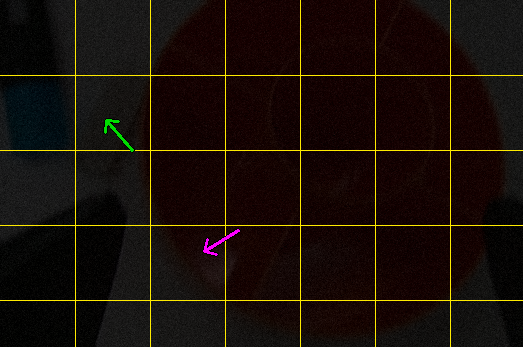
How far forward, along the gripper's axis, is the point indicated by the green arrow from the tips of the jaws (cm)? 11.7 centimetres
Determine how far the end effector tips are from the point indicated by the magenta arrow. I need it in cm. 15.9 centimetres
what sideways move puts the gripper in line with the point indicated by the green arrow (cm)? left by 9.6 centimetres
